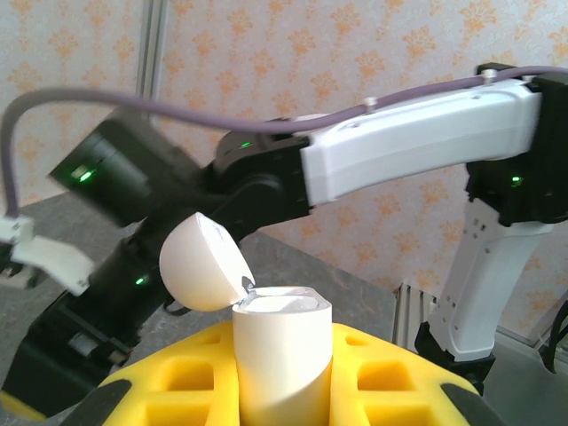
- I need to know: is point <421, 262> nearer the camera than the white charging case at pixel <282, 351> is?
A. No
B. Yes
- A.
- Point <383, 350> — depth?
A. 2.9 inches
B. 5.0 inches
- A.
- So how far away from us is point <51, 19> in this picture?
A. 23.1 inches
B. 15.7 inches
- A.
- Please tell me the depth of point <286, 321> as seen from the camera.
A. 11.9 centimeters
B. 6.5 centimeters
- B.
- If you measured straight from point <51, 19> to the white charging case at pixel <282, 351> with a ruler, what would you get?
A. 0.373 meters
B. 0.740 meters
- B.
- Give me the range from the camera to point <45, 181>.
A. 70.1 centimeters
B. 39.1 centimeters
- A.
